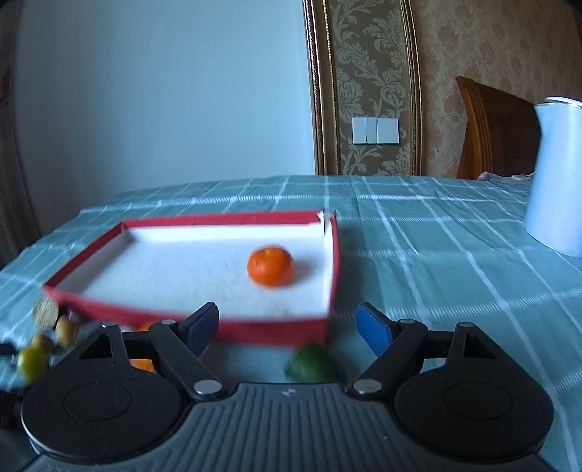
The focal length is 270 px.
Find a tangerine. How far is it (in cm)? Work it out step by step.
Pixel: (269, 266)
Opposite edges: (247, 266), (293, 266)
Span in pixels = 293 - 247 = 46 px
Real span: about 4.4 cm
Depth = focal length * real span / span in pixels = 270 * 4.4 / 46 = 25.8 cm
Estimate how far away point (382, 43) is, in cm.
68.9
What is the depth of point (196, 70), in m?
0.726
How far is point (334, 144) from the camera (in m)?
0.816
